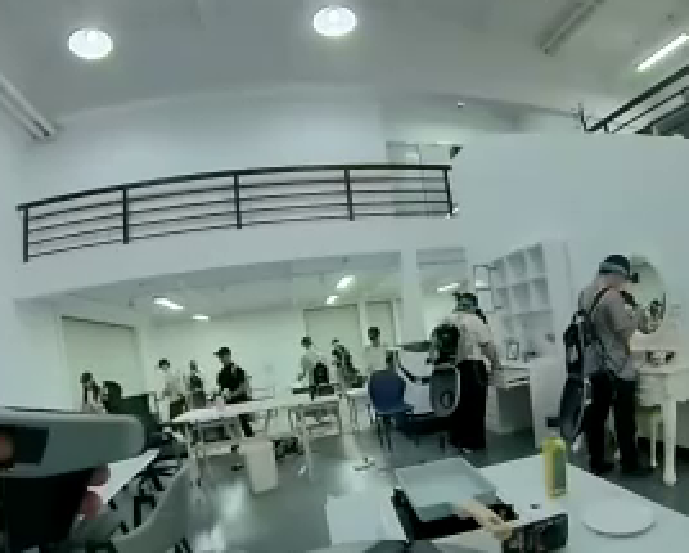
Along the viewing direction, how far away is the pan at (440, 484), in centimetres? 72.6
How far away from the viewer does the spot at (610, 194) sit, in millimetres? 2703
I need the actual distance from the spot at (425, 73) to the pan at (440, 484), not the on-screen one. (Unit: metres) 6.505
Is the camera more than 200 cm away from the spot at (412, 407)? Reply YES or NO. YES
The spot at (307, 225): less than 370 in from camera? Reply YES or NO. YES
